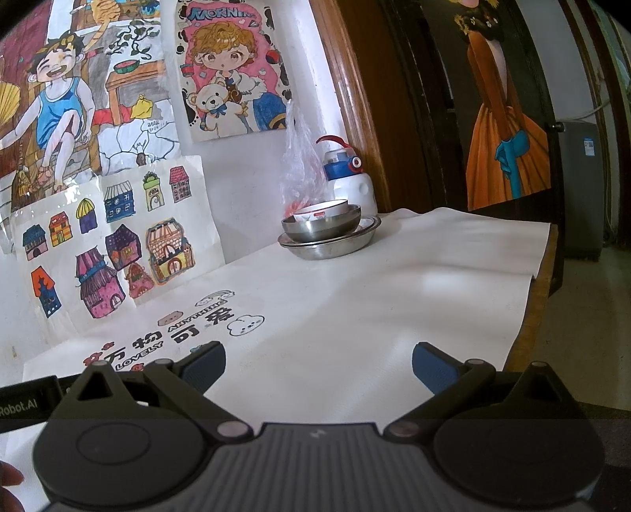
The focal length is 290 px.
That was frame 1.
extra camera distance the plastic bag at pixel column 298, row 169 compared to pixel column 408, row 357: 13.2 inches
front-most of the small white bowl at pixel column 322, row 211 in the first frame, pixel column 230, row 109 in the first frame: the small white bowl at pixel column 322, row 211 in the first frame
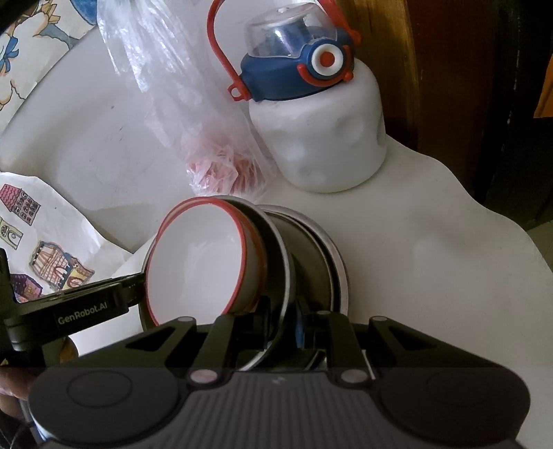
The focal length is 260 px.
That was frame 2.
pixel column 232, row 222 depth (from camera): 5.4 inches
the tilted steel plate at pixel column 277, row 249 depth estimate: 5.3 inches
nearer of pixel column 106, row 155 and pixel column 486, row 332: pixel column 486, row 332
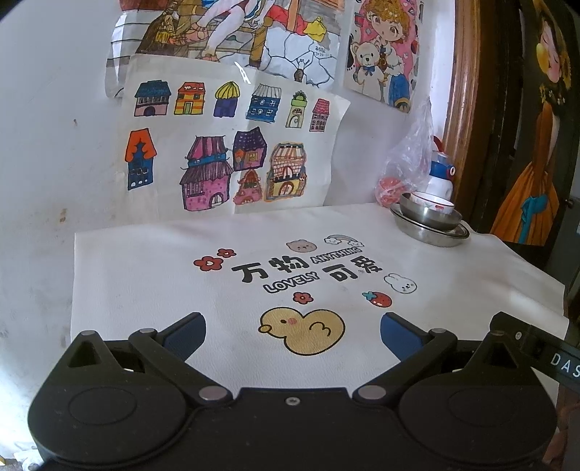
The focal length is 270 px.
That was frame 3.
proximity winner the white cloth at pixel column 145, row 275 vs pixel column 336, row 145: the white cloth at pixel column 145, row 275
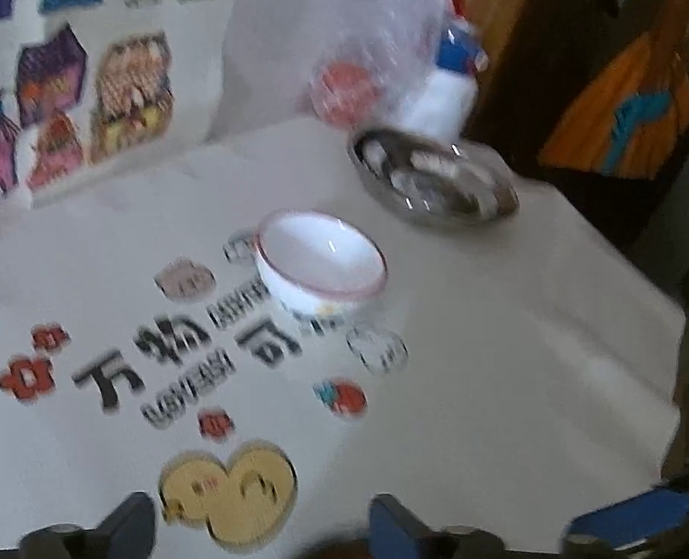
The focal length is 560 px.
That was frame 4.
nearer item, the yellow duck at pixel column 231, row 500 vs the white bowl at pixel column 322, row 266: the yellow duck
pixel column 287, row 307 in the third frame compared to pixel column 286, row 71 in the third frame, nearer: pixel column 287, row 307 in the third frame
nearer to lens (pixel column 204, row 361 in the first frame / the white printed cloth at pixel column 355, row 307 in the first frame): pixel column 204, row 361 in the first frame
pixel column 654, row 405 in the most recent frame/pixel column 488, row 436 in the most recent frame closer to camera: pixel column 488, row 436 in the most recent frame
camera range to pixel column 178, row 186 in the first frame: 18.3 inches
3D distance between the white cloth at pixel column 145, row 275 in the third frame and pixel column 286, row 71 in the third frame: 14.2 inches
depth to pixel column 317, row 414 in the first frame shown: 6.5 inches
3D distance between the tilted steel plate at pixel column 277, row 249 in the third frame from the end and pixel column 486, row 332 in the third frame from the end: 6.1 inches
